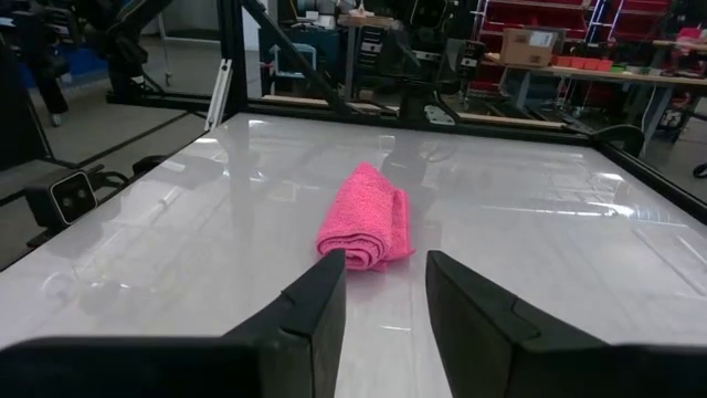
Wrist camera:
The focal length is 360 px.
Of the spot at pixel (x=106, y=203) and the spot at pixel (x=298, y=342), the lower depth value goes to the spot at pixel (x=298, y=342).
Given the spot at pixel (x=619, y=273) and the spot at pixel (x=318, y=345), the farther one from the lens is the spot at pixel (x=619, y=273).
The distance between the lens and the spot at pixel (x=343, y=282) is 8.6 cm.
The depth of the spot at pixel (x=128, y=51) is 68.4 cm.
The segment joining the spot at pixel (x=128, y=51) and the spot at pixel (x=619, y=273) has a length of 85.7 cm.
